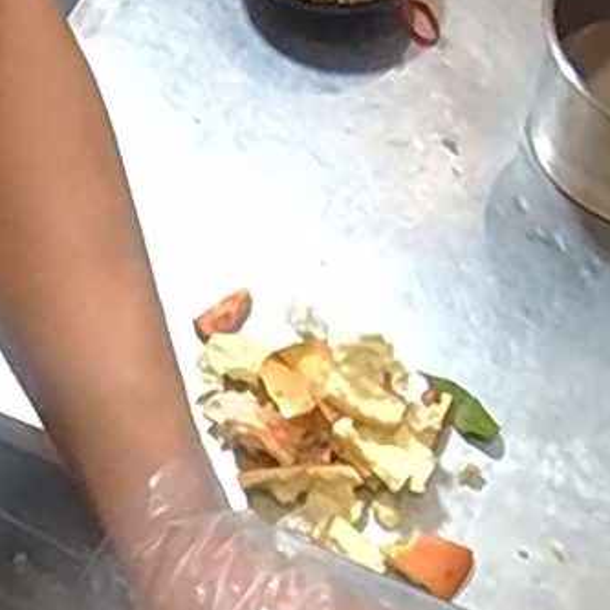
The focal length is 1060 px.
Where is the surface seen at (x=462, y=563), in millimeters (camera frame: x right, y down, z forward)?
(70, 115, 475)

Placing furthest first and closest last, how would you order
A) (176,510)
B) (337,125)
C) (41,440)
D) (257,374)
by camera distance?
(337,125), (257,374), (41,440), (176,510)

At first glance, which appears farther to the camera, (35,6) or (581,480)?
(581,480)

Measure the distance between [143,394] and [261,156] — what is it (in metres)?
0.282

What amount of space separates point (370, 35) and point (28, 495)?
34.9 cm

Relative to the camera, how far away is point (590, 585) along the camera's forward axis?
476 millimetres

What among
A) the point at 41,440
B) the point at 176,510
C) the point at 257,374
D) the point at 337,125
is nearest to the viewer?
the point at 176,510

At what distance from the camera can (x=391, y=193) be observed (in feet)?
1.915

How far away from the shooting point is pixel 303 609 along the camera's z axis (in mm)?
313

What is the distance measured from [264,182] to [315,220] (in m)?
0.037

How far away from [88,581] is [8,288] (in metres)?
0.096

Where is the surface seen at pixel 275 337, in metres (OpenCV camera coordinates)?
(-0.015, 0.017, 0.529)

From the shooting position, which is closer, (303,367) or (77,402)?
(77,402)

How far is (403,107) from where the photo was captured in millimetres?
616

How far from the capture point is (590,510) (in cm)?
49.3

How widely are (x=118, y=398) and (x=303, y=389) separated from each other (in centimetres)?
16.7

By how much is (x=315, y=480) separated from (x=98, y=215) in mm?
182

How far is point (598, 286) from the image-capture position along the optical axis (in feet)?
1.831

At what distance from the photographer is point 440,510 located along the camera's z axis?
0.492 meters

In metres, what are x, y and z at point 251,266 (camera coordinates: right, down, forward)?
(-0.028, -0.020, 0.546)

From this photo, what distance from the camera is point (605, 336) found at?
0.541m

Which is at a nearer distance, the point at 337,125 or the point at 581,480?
the point at 581,480

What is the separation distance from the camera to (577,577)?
47.7 centimetres
